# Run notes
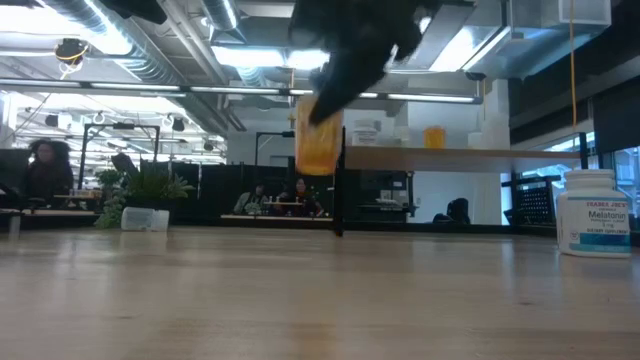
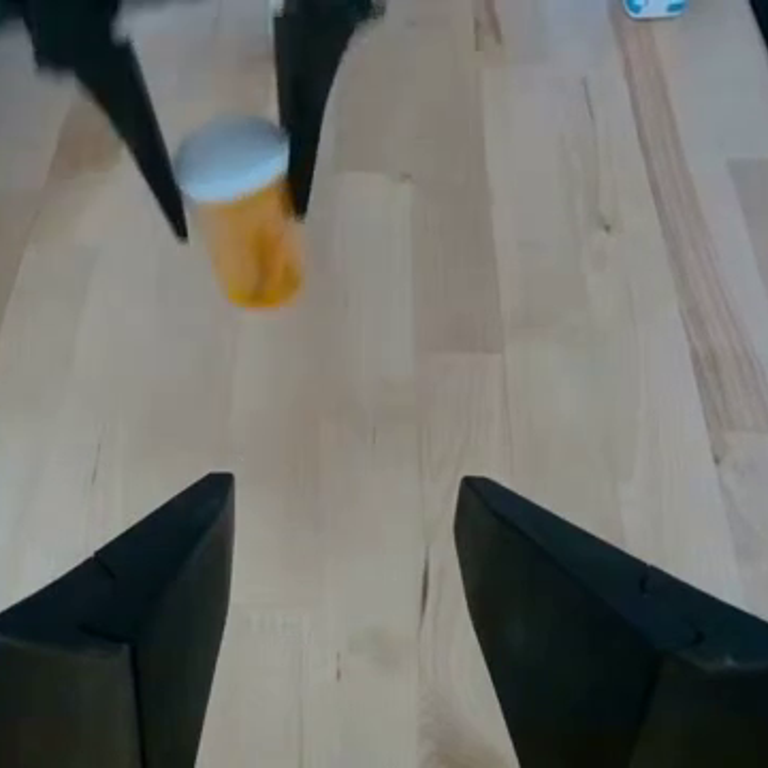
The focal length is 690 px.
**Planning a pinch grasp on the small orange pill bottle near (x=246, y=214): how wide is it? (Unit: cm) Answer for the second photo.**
roughly 3.4cm

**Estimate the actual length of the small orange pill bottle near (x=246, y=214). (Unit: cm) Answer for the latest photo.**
roughly 7.1cm

